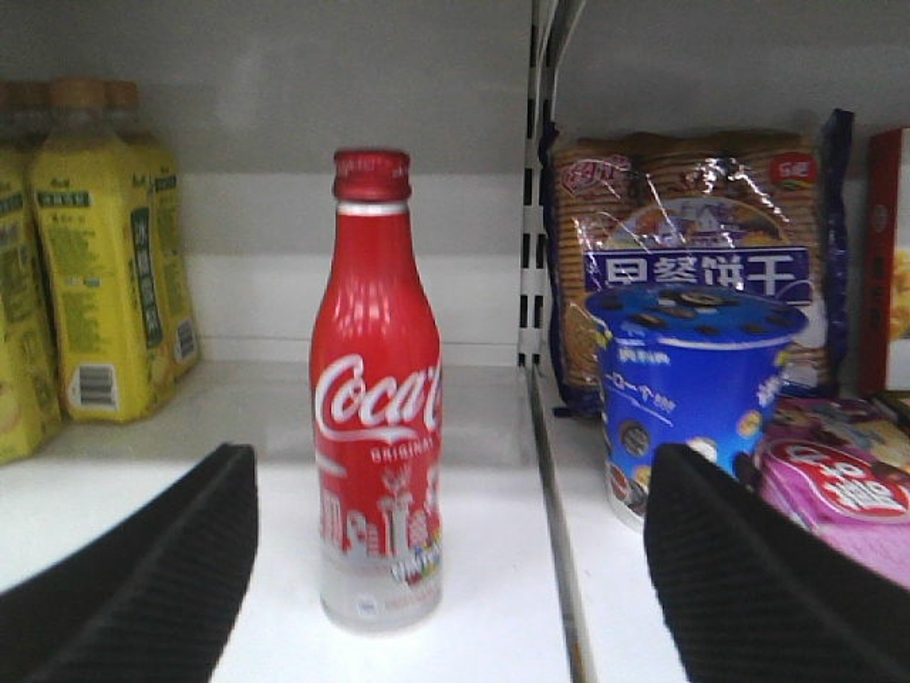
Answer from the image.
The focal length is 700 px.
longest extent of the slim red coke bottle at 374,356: 7.3 inches
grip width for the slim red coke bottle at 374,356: 1.9 inches
